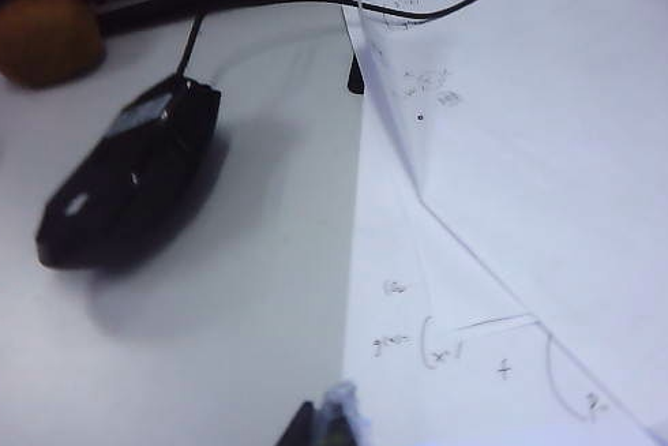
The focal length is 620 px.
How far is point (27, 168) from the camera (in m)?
0.363
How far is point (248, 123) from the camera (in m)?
0.366
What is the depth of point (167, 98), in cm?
30.5
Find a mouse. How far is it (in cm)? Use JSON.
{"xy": [130, 183], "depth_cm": 26.2}
